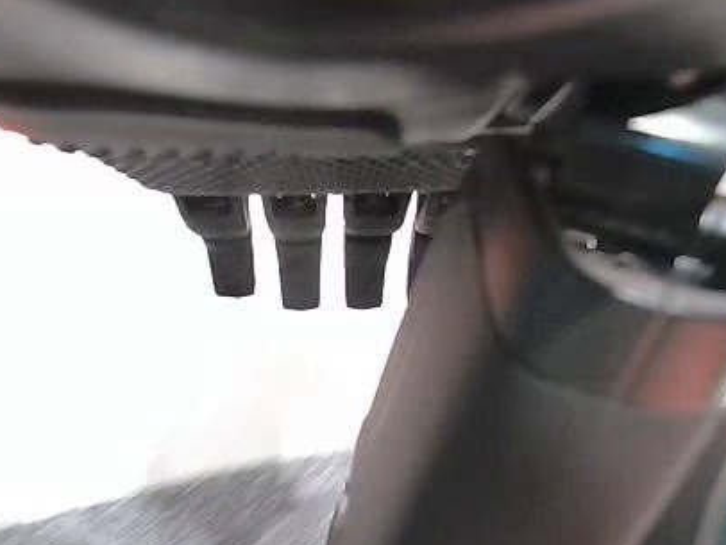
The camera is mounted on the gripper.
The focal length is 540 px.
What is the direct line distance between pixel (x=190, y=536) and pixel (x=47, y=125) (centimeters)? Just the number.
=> 43.4
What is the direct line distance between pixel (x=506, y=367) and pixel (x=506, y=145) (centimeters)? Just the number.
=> 2.3
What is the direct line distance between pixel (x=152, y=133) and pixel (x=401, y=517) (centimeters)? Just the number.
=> 5.8
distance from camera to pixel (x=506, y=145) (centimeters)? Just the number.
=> 6.0
